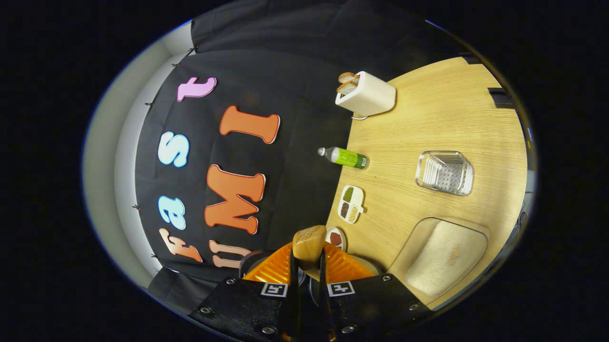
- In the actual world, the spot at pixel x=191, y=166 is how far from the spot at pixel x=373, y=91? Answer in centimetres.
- 92.0 centimetres
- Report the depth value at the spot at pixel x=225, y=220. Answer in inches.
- 29.6 inches
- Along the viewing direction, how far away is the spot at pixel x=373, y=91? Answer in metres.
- 0.391 metres
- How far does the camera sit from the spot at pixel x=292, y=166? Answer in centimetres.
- 78.5 centimetres
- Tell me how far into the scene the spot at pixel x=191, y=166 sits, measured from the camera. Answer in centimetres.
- 65.7 centimetres
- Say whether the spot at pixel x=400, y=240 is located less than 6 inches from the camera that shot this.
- no
